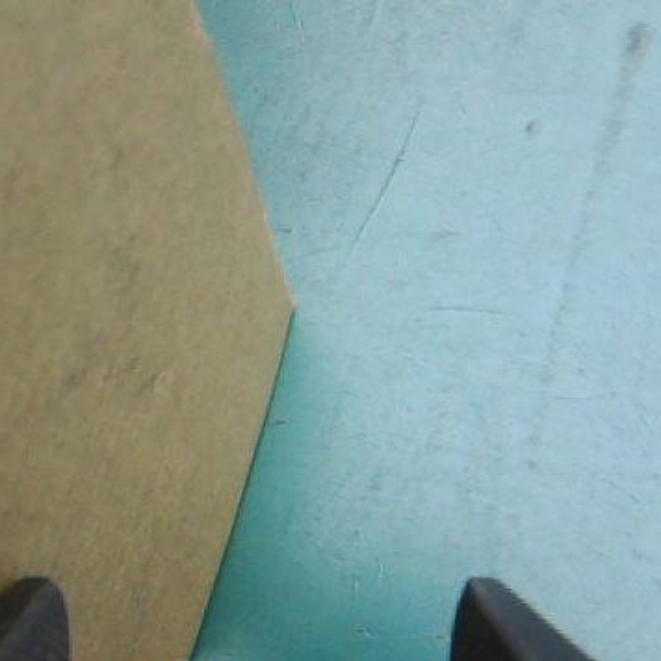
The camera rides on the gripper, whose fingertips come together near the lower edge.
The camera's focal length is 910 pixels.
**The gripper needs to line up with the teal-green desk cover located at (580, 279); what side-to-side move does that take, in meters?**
0.088 m right, roughly.

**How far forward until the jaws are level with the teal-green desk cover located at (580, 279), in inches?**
About 5.5 in.

